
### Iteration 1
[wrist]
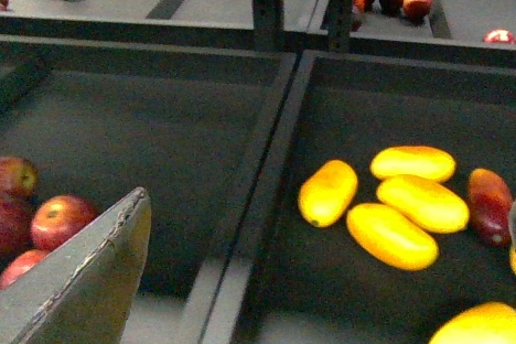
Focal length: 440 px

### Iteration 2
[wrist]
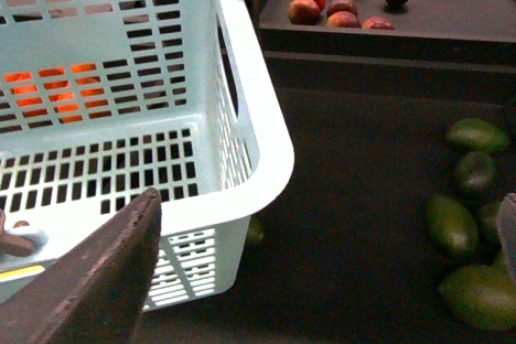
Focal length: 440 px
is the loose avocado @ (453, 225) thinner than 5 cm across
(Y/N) N
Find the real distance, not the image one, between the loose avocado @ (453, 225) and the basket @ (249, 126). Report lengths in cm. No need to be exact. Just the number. 39
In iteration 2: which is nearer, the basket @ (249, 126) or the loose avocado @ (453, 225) basket
